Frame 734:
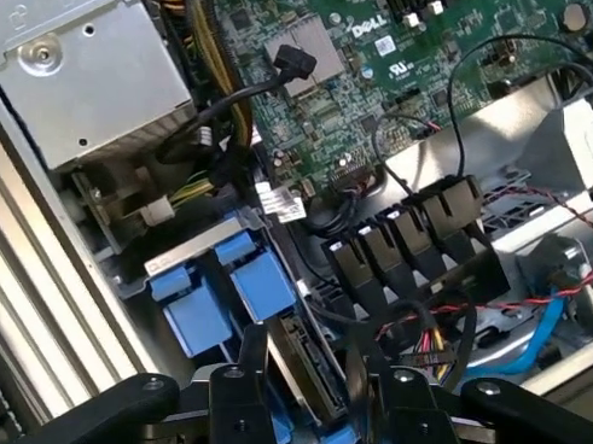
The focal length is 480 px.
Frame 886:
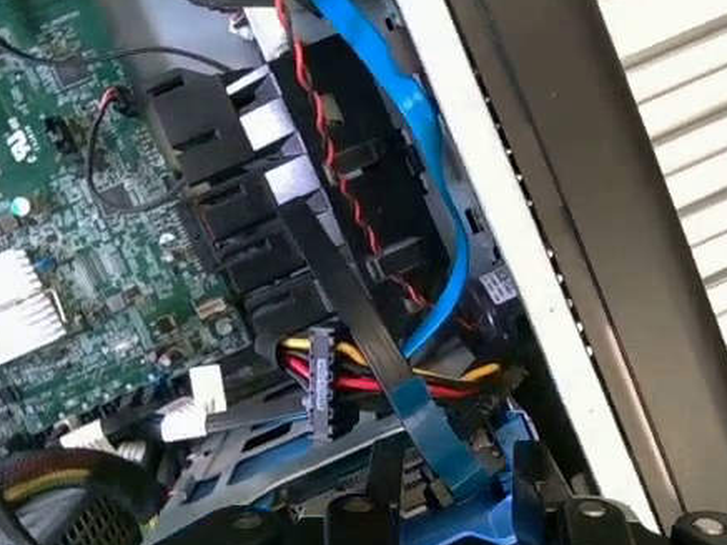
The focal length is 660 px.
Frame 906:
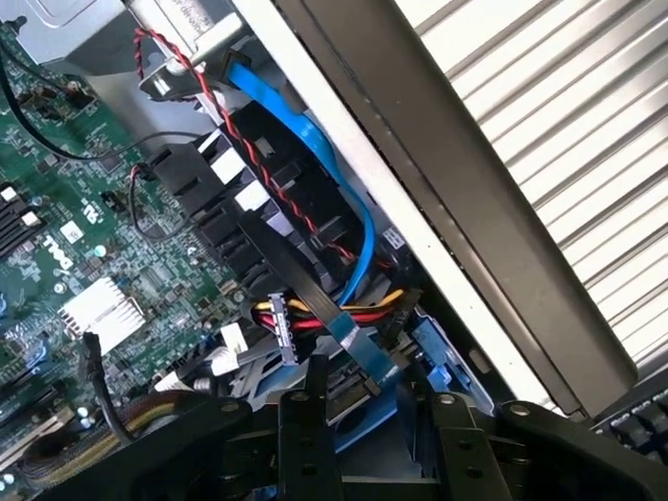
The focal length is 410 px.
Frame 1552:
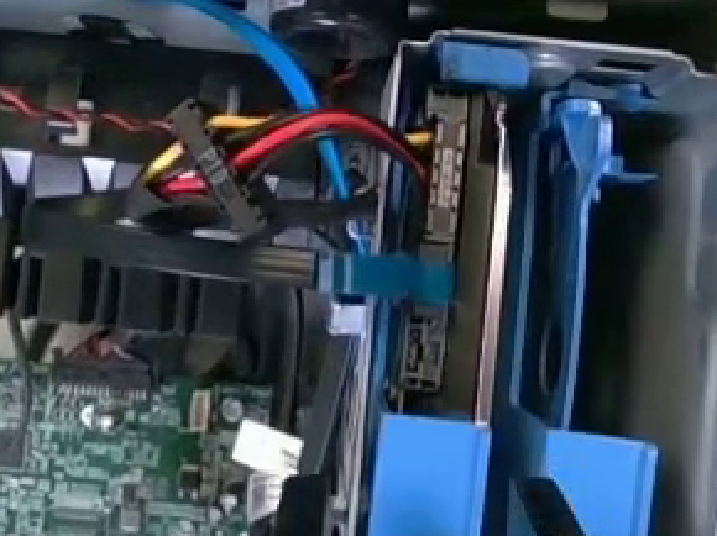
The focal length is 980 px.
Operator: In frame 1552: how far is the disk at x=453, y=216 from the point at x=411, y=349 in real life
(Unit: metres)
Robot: The distance is about 0.028 metres.
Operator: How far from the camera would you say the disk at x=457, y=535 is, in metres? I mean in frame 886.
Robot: Close to 0.204 metres.
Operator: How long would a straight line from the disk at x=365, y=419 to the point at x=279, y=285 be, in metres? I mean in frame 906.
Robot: It comes to 0.084 metres.
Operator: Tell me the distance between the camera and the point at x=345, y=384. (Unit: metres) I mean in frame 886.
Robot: About 0.140 metres from the camera.
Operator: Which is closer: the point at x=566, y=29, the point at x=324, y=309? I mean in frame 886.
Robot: Pretty sure it's the point at x=566, y=29.
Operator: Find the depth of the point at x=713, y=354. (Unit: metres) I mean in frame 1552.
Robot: It's 0.204 metres away.
